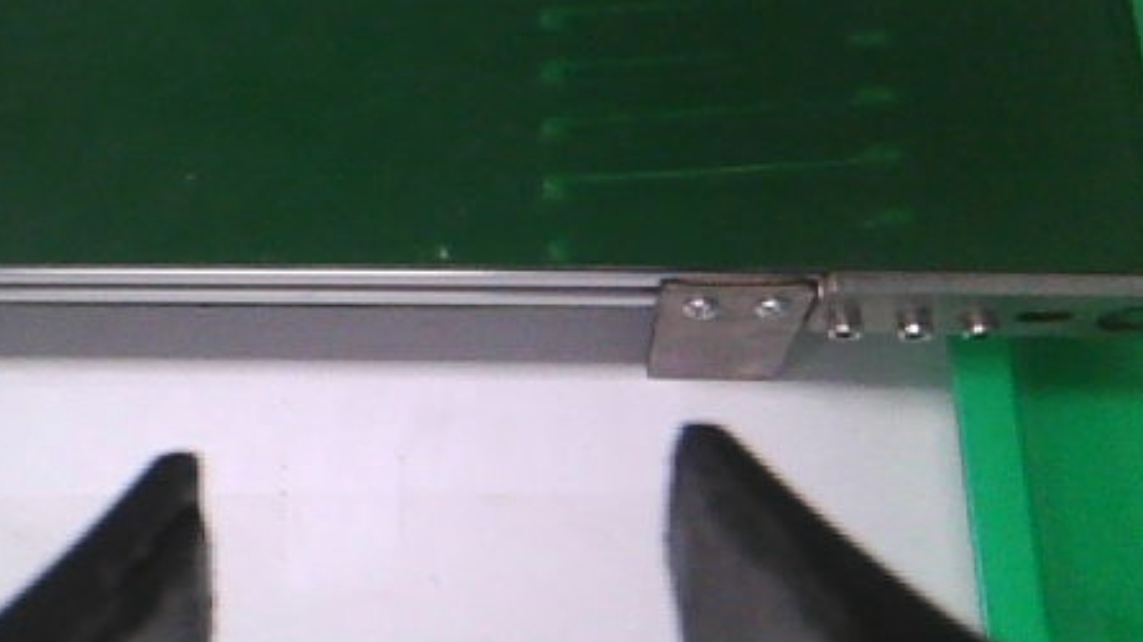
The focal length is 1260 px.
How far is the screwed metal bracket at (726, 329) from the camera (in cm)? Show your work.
Actual span ≈ 3.4 cm
Edges: (653, 329), (801, 329)
Span in pixels = 801 - 653 = 148 px
Depth = focal length · actual span / span in pixels = 1260 · 3.4 / 148 = 28.9 cm
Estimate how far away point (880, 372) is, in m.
0.336
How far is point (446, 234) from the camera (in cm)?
28.6
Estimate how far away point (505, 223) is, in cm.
28.6
